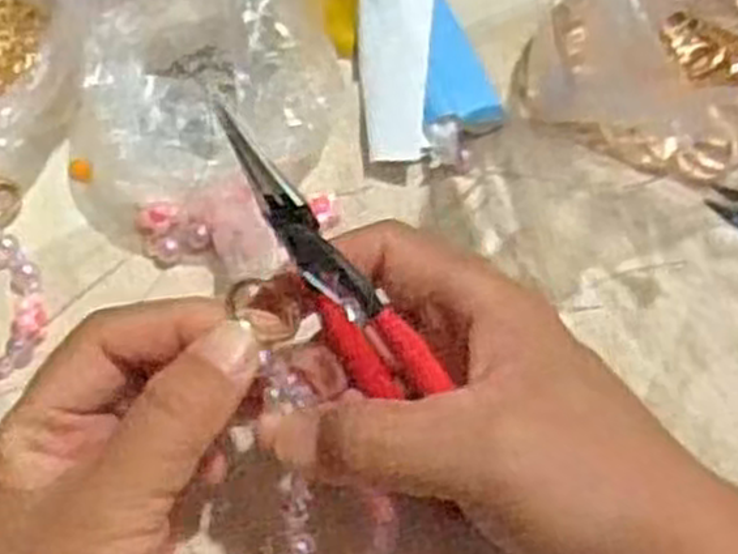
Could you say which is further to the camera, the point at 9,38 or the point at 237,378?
the point at 9,38

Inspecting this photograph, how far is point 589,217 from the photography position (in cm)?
38.2

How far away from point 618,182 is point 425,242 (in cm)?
11.7

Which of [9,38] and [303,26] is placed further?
[9,38]

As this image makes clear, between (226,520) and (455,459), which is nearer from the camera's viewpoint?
(455,459)

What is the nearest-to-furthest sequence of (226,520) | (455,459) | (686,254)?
(455,459) < (226,520) < (686,254)

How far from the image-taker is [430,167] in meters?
0.386

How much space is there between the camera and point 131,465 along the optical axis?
9.85 inches

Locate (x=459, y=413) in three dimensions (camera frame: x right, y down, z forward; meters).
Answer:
(0.023, 0.034, 0.260)

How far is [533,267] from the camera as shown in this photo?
0.366 m

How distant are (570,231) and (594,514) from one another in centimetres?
15.1

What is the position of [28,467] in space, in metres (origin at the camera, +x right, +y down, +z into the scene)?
(-0.089, 0.049, 0.266)

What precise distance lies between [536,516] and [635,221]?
16.1 cm

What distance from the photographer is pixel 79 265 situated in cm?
37.3

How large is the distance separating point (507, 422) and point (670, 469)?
0.045m

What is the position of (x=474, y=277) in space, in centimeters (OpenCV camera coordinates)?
(2.9, 0.0, 28.6)

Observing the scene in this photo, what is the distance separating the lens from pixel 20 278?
369mm

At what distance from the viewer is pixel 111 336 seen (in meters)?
0.281

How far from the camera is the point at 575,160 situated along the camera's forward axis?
390 millimetres

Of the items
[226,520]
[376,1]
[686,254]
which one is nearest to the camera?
[226,520]

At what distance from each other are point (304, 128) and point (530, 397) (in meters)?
0.136

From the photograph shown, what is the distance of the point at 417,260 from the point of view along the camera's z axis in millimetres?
295

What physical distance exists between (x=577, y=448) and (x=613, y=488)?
0.040 ft
